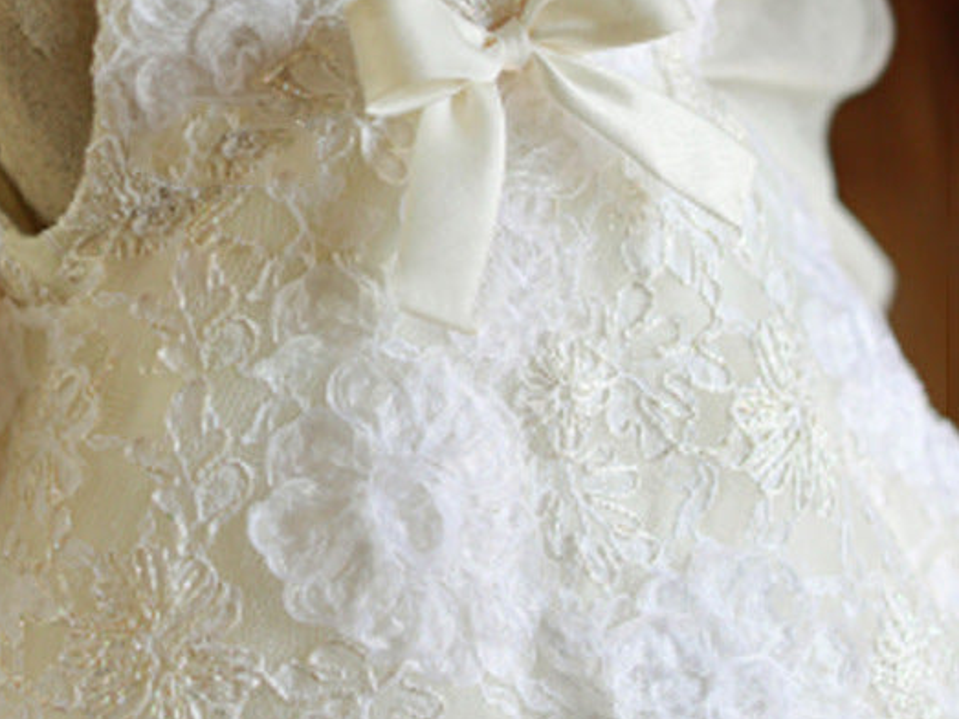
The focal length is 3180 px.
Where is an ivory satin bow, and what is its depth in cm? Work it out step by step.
Position in the image: (475, 116)
Endpoints: (409, 164), (688, 21)
Apparent size = √((688 − 409)² + (164 − 21)²) = 314 px
Actual size ≈ 8.1 cm
Distance from the camera = focal length × actual size ÷ apparent size = 3180 × 8.1 ÷ 314 = 82.0 cm
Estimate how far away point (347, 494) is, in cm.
80.5
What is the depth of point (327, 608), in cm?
80.0
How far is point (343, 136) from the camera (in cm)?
82.6
